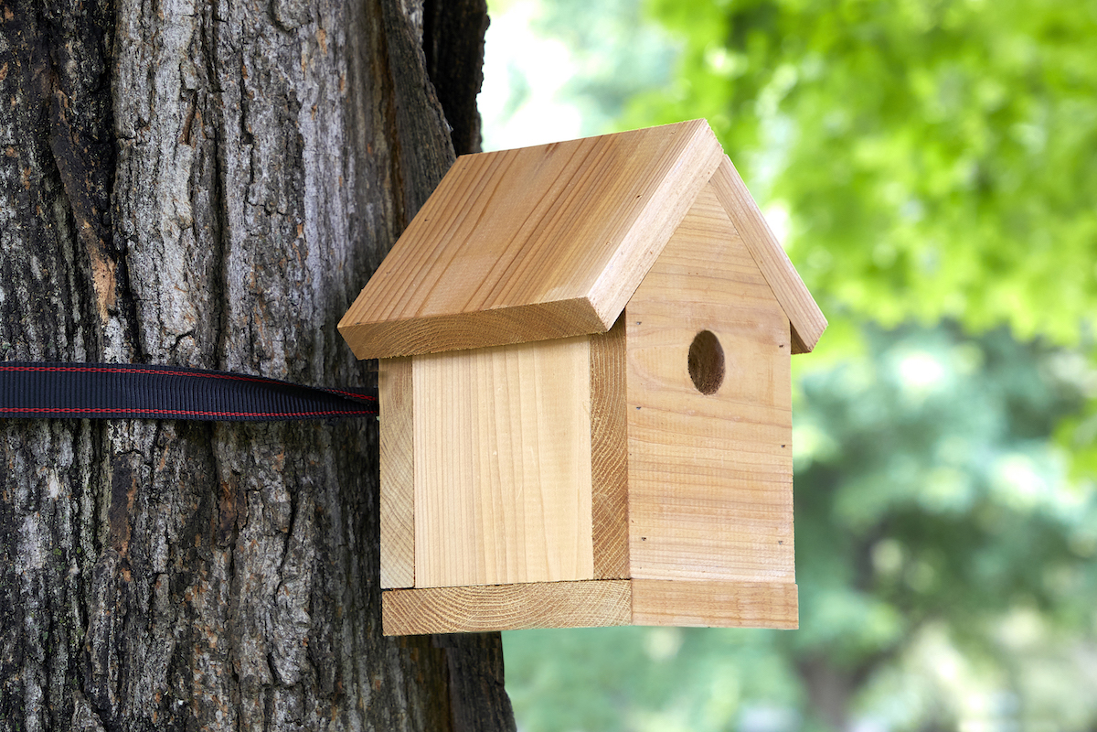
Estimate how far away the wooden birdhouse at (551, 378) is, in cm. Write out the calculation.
Endpoints: (580, 139), (580, 627)
True size ≈ 23.8 cm
Size in pixels = 627 - 139 = 488 px
Focal length ≈ 4820 px
Depth = focal length · true size / size in pixels = 4820 · 23.8 / 488 = 235.1 cm
